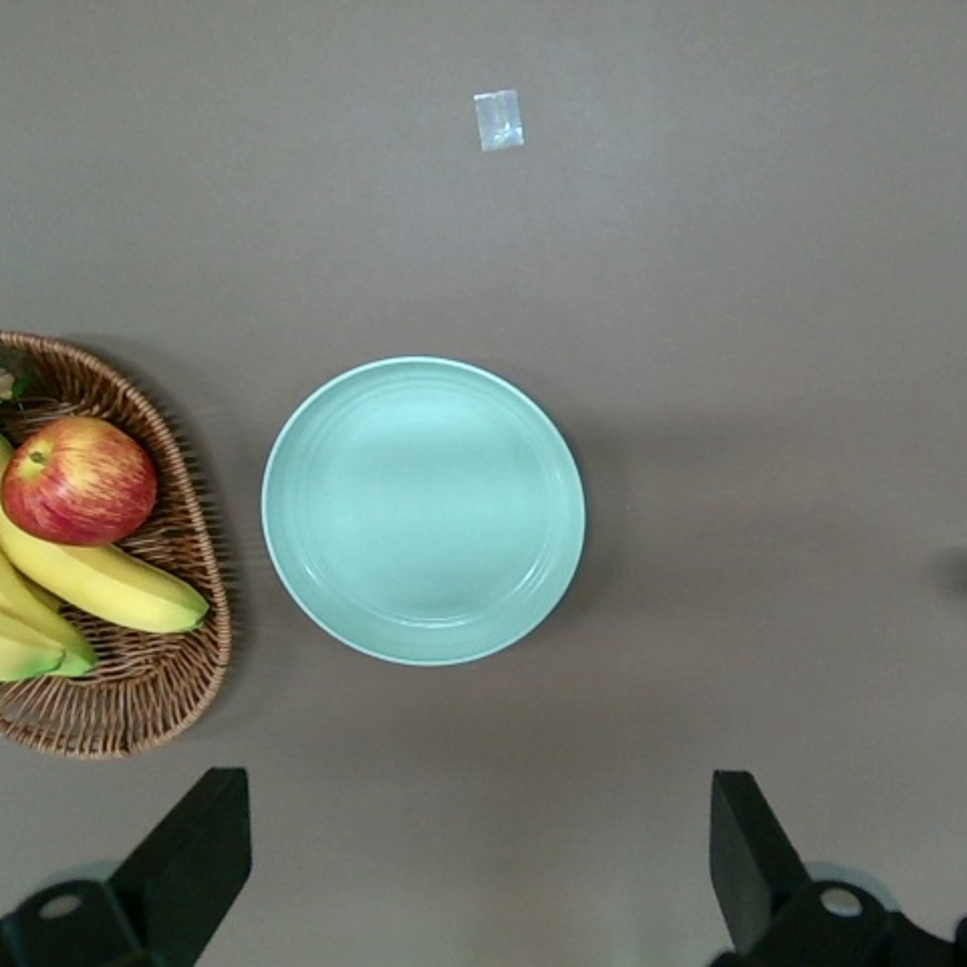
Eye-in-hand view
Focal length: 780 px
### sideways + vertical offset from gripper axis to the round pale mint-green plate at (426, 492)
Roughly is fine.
left by 6 cm; up by 3 cm

